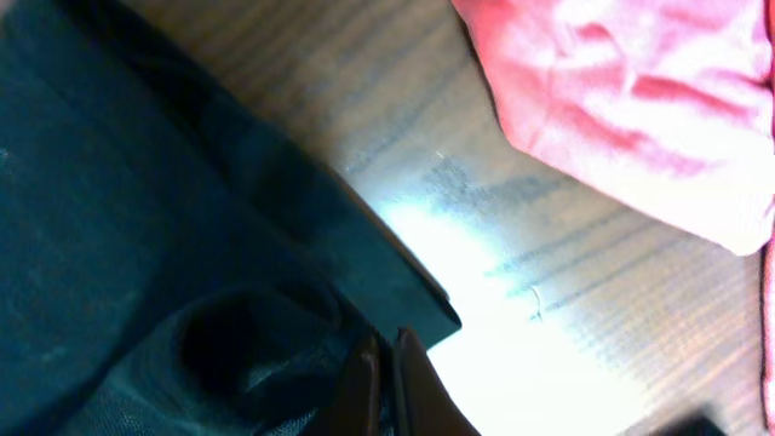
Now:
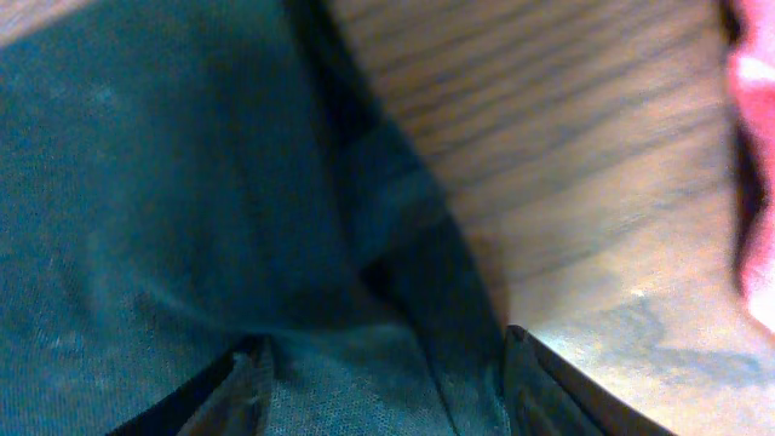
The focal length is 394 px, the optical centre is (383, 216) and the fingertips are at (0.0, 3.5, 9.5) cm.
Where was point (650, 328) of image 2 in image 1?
[459, 178]
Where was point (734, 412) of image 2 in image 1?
[534, 219]
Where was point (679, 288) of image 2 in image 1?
[467, 143]
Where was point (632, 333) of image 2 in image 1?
[448, 186]
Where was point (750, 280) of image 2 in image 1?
[504, 124]
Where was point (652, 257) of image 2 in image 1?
[440, 127]
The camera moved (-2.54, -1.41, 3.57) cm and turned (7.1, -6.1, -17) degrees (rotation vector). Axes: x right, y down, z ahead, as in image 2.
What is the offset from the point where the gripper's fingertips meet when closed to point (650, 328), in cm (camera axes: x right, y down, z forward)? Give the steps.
In image 1: (459, 178)
Lens distortion: small
With the camera's turn undone = (459, 178) rotated by (-7.1, 6.1, 17) degrees = (504, 257)
Shift in x = 504 − 650 = -146 px
Pixels from centre = 504 − 383 = 121 px
Depth = (focal length × move right − pixels from centre × move ahead) / shift = (394 × (-2.54) − 121 × 3.57) / (-146) = (-1000.76 − 431.97) / (-146) = -1432.73 / (-146) = 9.8 cm
Right of the camera = (x − centre x) × depth / focal length = (650 − 383) × 9.8 / 394 = 6.6 cm
Down from the camera = (y − centre y) × depth / focal length = (328 − 216) × 9.8 / 394 = 2.8 cm
From the fingertips = (right, down, depth) − fingertips = (6.6, 2.8, 9.8) − (0.0, 3.5, 9.5) = (6.6, -0.7, 0.3) cm
Would closing now pinch that exact spot? no
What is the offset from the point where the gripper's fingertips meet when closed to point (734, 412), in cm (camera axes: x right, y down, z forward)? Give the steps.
In image 1: (534, 219)
Lens distortion: small
With the camera's turn undone = (534, 219) rotated by (-7.1, 6.1, 17) degrees = (571, 322)
Shift in x = 571 − 734 = -163 px
Pixels from centre = 571 − 383 = 188 px
Depth = (focal length × move right − pixels from centre × move ahead) / shift = (394 × (-2.54) − 188 × 3.57) / (-163) = (-1000.76 − 671.16) / (-163) = -1671.92 / (-163) = 10.3 cm
Right of the camera = (x − centre x) × depth / focal length = (734 − 383) × 10.3 / 394 = 9.2 cm
Down from the camera = (y − centre y) × depth / focal length = (412 − 216) × 10.3 / 394 = 5.1 cm
From the fingertips = (right, down, depth) − fingertips = (9.2, 5.1, 10.3) − (0.0, 3.5, 9.5) = (9.2, 1.6, 0.8) cm
Would closing now pinch that exact spot? no
